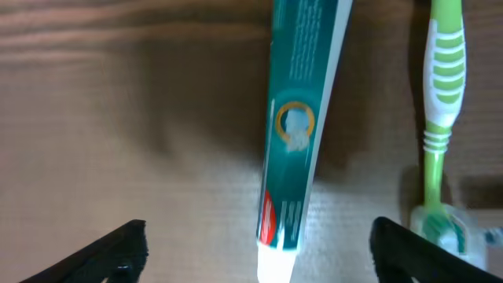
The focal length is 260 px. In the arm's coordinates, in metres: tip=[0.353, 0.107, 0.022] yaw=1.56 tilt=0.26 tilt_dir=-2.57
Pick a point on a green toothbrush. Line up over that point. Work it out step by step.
Green toothbrush: at (444, 75)
Going straight down, the gripper lands at: (254, 216)
Error right in the picture ~ 0.068 m
Error up in the picture ~ 0.058 m
Picture right, in the arm's axes = (cos(yaw), sin(yaw)) = (cos(1.56), sin(1.56)) = (0.011, 1.000)
Picture up, in the arm's axes = (-sin(yaw), cos(yaw)) = (-1.000, 0.011)
Move = error right * picture right + error up * picture up = 0.068 * (0.011, 1.000) + 0.058 * (-1.000, 0.011) = (-0.057, 0.069) m
Goal = tip + move = (0.353, 0.107) + (-0.057, 0.069) = (0.296, 0.176) m
Distance to move = sqrt((-0.057)**2 + 0.069**2) = 0.089 m
Already lined up (within 0.02 m)? 0.089 >= 0.02, so no
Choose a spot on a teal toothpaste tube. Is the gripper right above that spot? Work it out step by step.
Teal toothpaste tube: at (310, 20)
Going straight down, the gripper lands at: (254, 216)
Error right in the picture ~ 0.018 m
Error up in the picture ~ 0.075 m
Picture right, in the arm's axes = (cos(yaw), sin(yaw)) = (cos(1.56), sin(1.56)) = (0.011, 1.000)
Picture up, in the arm's axes = (-sin(yaw), cos(yaw)) = (-1.000, 0.011)
Move = error right * picture right + error up * picture up = 0.018 * (0.011, 1.000) + 0.075 * (-1.000, 0.011) = (-0.075, 0.019) m
Goal = tip + move = (0.353, 0.107) + (-0.075, 0.019) = (0.278, 0.126) m
Distance to move = sqrt((-0.075)**2 + 0.019**2) = 0.077 m
Lined up (within 0.02 m)? 0.077 >= 0.02, so no
